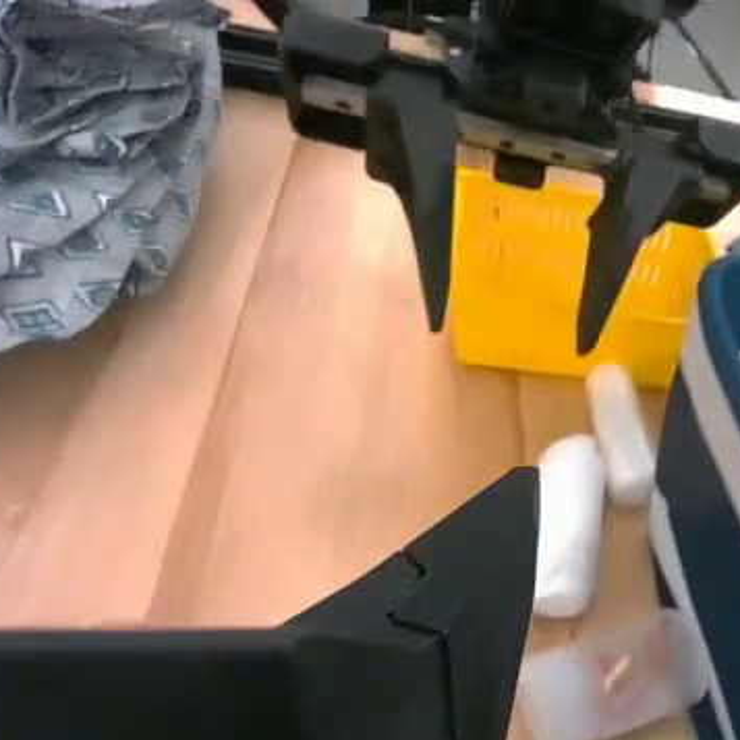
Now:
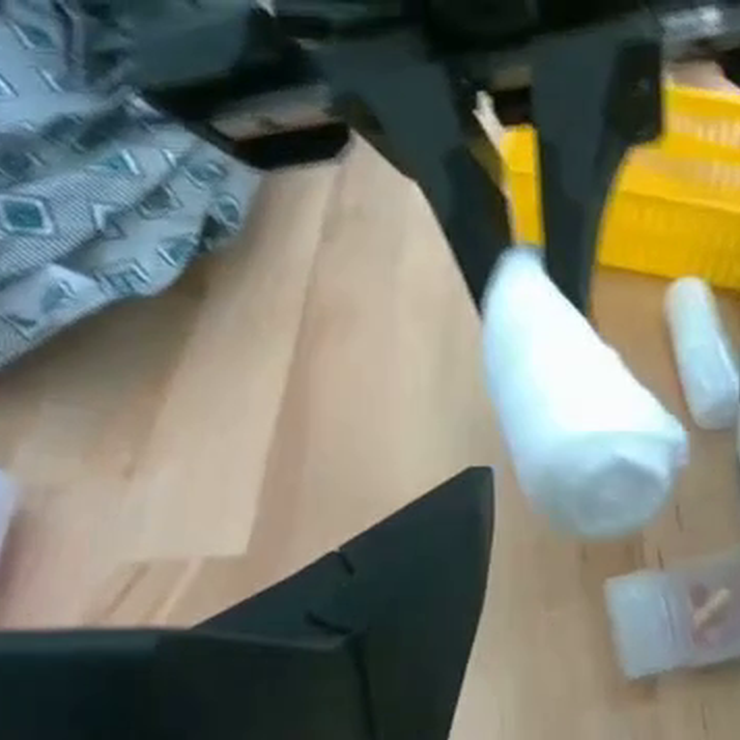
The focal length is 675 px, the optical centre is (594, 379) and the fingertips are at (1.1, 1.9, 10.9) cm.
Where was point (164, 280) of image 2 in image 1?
[80, 324]
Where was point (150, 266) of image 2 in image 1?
[66, 308]
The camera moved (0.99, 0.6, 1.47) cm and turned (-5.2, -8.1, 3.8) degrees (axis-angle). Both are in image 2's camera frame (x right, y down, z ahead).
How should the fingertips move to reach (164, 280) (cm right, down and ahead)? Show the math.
Same point in image 1: (80, 324)
Lens distortion: small
Without the rotation = (80, 324) rotated by (5.2, 8.1, -3.8) degrees = (209, 298)
Shift in x = 209 - 164 = 45 px
Pixels from centre = 209 - 594 = -385 px
Depth = (focal length * move right - pixels from centre * move ahead) / shift = (675 * 0.99 - (-385) * 1.47) / 45 = (668.25 - (-565.95)) / 45 = 1234.2 / 45 = 27.4 cm
Right of the camera = (x - centre x) * depth / focal length = (164 - 594) * 27.4 / 675 = -17.5 cm
Down from the camera = (y - centre y) * depth / focal length = (280 - 379) * 27.4 / 675 = -4.0 cm
From the fingertips = (right, down, depth) - fingertips = (-17.5, -4.0, 27.4) - (1.1, 1.9, 10.9) = (-18.6, -5.9, 16.5) cm
Would closing now pinch that exact spot? no
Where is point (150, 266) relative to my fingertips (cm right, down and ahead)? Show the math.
Same point in image 1: (66, 308)
Lens distortion: small
Without the rotation = (66, 308) rotated by (5.2, 8.1, -3.8) degrees = (196, 284)
Shift in x = 196 - 150 = 46 px
Pixels from centre = 196 - 594 = -398 px
Depth = (focal length * move right - pixels from centre * move ahead) / shift = (675 * 0.99 - (-398) * 1.47) / 46 = (668.25 - (-585.06)) / 46 = 1253.31 / 46 = 27.2 cm
Right of the camera: about -18.1 cm
Down from the camera: about -4.6 cm
From the fingertips = (right, down, depth) - fingertips = (-18.1, -4.6, 27.2) - (1.1, 1.9, 10.9) = (-19.2, -6.5, 16.3) cm
Would closing now pinch that exact spot? no
